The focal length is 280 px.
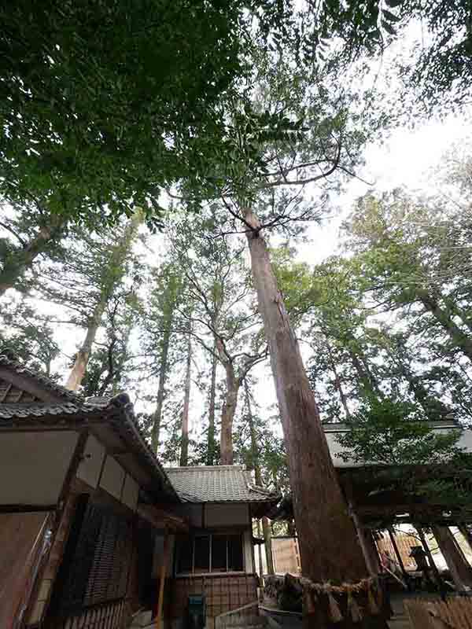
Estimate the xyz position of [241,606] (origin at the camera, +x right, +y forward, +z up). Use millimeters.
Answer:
(135, 6441, -6686)

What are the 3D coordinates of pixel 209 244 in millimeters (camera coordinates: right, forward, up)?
(-948, 10125, 2532)

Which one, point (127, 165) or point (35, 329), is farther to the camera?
point (35, 329)

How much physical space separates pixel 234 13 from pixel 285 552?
19.5 m

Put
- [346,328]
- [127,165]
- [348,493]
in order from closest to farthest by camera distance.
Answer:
[127,165]
[348,493]
[346,328]

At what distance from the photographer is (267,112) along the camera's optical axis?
104 inches

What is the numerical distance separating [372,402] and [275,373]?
3750 mm

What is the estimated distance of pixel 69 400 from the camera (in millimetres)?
4828

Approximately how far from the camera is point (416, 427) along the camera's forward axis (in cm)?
602

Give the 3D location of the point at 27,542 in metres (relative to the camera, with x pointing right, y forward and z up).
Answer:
(-2.32, 3.14, -2.54)

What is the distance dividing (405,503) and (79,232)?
524 inches

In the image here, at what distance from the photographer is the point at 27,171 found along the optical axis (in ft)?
9.08

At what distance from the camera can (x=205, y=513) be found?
7605mm

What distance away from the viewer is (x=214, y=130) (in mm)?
2838

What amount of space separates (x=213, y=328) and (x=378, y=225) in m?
8.43

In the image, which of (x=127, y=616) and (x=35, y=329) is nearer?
(x=127, y=616)

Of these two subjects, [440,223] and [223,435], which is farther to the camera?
[223,435]

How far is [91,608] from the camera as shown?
12.9 feet

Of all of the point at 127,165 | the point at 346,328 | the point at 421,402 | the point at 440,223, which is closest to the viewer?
the point at 127,165

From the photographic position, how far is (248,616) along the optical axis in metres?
6.39

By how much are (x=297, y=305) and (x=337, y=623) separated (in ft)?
29.5

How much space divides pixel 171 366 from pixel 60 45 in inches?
605

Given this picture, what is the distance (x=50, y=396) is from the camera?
4.99m
